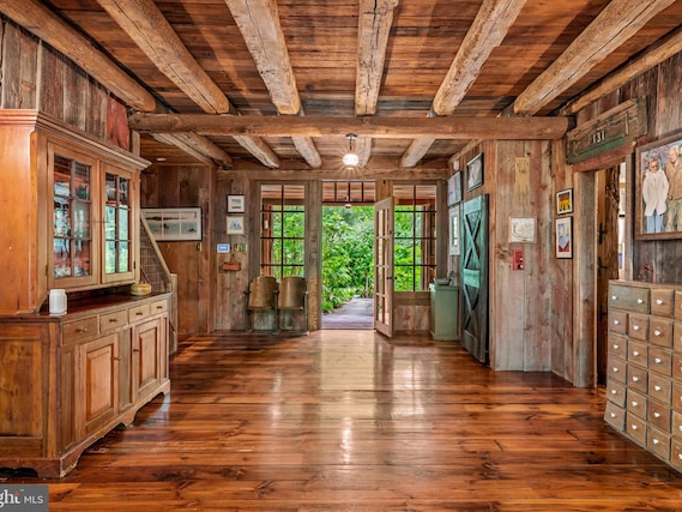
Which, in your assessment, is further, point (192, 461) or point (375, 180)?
point (375, 180)

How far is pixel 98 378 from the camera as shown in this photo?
2954 mm

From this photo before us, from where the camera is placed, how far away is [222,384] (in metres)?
4.36

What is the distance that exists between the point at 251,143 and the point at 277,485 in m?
4.15

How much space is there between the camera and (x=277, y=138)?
6.01 m

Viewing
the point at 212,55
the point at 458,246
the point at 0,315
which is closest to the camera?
the point at 0,315

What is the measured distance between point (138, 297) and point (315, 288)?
12.7 ft

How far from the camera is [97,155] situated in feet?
10.8

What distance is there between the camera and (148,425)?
3.37 meters

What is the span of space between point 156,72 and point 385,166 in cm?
413

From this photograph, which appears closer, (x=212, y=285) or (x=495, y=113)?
(x=495, y=113)

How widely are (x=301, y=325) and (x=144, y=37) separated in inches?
198

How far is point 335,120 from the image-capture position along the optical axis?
458 cm

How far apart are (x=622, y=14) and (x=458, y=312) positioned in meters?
4.54

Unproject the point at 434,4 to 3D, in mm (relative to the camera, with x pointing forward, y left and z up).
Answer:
(2795, -568, 1526)

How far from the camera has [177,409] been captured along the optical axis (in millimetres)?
3693

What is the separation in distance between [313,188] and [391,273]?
6.22ft

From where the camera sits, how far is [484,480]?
2.55 m

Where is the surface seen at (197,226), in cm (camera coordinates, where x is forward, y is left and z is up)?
(704, 218, 45)

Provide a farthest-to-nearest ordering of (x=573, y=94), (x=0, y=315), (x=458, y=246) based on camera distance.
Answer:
(x=458, y=246) → (x=573, y=94) → (x=0, y=315)

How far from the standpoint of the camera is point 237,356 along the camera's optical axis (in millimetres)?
5479

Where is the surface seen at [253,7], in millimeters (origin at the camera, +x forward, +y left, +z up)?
(2583, 486, 1381)
